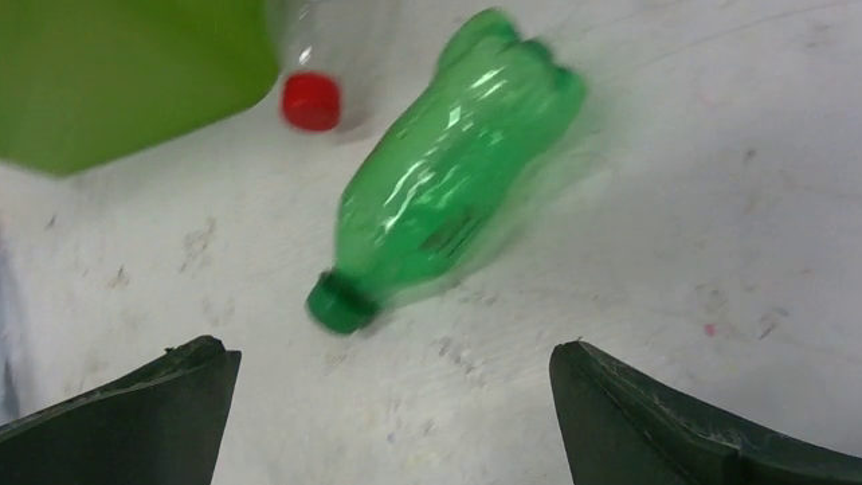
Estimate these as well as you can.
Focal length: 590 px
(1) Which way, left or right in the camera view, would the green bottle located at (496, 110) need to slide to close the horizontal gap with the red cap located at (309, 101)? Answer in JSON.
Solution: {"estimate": "left"}
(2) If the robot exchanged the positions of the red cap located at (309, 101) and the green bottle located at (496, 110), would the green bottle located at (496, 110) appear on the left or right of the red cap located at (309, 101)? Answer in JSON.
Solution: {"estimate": "left"}
